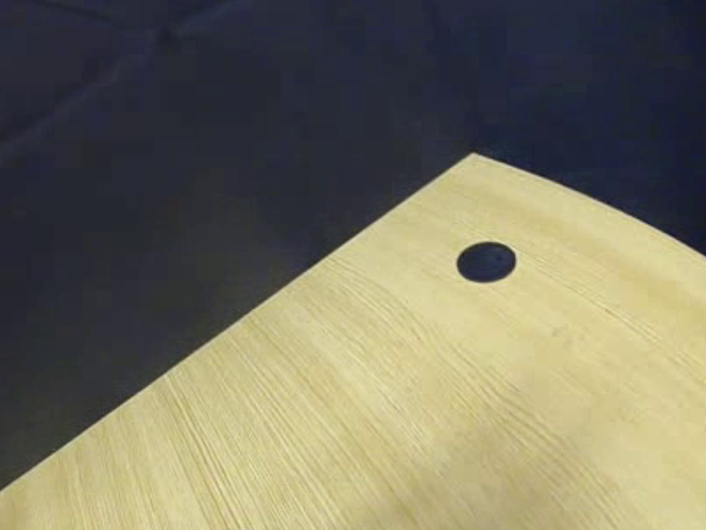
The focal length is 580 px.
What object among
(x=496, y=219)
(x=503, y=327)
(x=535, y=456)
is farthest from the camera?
(x=496, y=219)

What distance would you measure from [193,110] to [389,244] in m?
0.231

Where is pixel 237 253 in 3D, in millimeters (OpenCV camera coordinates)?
(-104, -11, 507)

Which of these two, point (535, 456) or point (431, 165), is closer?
point (535, 456)

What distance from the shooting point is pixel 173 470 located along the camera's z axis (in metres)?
0.420

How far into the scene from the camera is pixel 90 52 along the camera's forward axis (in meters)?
0.347

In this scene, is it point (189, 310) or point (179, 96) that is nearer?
point (179, 96)

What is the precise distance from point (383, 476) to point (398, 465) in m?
0.013

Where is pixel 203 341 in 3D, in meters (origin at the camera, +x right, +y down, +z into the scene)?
(-0.147, 0.086, 0.533)

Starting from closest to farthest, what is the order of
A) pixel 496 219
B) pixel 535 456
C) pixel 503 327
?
pixel 535 456 < pixel 503 327 < pixel 496 219

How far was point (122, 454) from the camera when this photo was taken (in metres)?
0.452

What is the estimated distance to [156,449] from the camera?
44.5cm

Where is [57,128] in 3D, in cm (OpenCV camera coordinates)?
(-19.2, -12.0, 35.6)

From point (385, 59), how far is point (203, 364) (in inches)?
15.01

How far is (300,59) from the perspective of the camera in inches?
17.92

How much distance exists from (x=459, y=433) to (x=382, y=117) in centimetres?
32.3

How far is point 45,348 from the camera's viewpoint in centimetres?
42.6

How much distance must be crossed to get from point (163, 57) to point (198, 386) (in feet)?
1.068

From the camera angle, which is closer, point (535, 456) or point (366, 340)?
point (535, 456)

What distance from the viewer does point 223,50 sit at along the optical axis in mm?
410

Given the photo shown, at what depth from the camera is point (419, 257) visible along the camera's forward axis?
1.730 feet

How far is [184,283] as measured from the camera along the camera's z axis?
488mm

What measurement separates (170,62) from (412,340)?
29.4 centimetres
